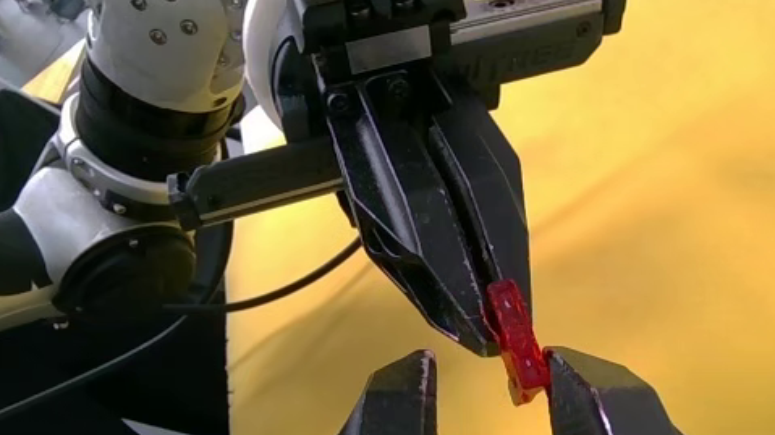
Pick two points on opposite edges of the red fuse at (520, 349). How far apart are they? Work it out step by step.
True span ≈ 2.0 cm
Edges: (500, 279), (535, 397)
Span in the image = √((535 - 500)² + (397 - 279)²) = 123 px
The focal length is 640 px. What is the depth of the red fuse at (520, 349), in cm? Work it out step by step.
Distance from the camera = focal length · true span / span in the image = 640 · 2.0 / 123 = 10.4 cm
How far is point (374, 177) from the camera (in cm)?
13.1
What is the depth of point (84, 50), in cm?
24.5
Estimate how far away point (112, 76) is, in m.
0.224
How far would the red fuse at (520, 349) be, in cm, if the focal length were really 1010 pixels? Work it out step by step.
Distance from the camera = focal length · true span / span in the image = 1010 · 2.0 / 123 = 16.4 cm
